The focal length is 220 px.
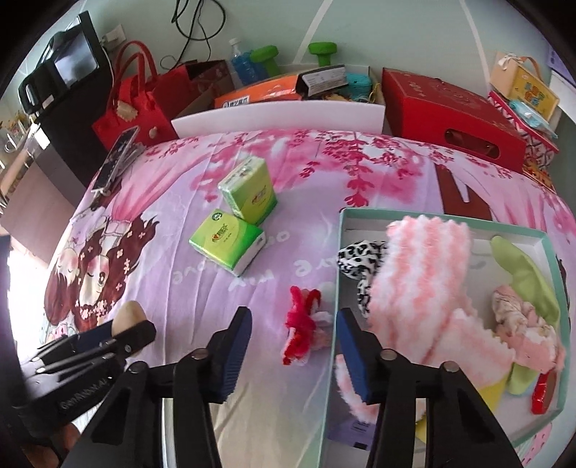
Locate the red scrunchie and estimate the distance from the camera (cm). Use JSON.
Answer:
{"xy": [302, 329], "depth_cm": 15.0}

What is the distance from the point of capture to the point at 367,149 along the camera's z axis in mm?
267

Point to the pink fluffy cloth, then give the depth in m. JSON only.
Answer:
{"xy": [425, 281], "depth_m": 0.109}

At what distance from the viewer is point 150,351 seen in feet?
0.559

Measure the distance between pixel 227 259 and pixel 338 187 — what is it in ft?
0.474

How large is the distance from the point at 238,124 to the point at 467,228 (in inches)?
15.10

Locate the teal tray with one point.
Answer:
[352,298]

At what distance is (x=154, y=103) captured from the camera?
303 mm

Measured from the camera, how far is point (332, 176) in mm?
249

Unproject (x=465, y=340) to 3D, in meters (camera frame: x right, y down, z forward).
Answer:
(0.096, 0.048, 0.088)

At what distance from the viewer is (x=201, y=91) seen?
412mm

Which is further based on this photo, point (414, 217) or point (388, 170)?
point (388, 170)

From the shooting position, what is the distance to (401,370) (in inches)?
2.54

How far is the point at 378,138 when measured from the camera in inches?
11.14

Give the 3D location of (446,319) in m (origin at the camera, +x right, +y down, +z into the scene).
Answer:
(0.086, 0.036, 0.097)

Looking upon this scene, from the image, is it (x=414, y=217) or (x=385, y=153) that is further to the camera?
(x=385, y=153)

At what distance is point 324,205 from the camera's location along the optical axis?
23.0 cm

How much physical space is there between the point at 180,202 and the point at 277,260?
0.540 feet

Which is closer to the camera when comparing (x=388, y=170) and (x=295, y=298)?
(x=295, y=298)

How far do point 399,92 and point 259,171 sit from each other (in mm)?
349
